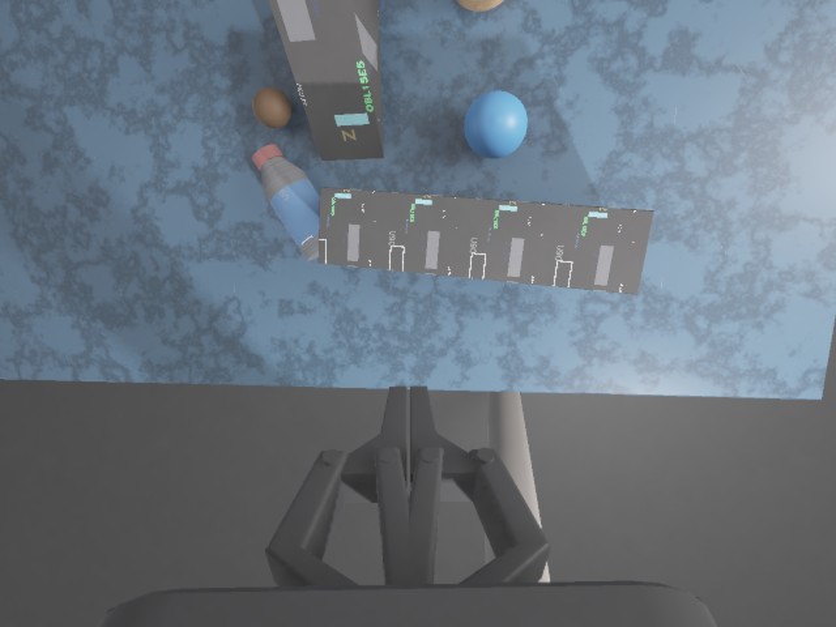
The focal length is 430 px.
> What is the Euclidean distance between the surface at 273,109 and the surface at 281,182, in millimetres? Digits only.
74
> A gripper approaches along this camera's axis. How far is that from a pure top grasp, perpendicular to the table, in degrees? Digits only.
16
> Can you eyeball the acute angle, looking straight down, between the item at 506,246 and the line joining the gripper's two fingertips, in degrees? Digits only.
4
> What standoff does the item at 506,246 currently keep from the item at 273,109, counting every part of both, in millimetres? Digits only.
111
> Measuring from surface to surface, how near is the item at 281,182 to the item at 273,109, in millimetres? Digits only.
18
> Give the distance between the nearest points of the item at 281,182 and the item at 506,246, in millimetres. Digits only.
16
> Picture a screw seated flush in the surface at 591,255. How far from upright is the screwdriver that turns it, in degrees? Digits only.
0
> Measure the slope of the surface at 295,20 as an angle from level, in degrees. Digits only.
40
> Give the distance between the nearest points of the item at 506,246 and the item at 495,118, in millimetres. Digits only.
42
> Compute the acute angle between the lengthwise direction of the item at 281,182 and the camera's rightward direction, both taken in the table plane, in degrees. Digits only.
57
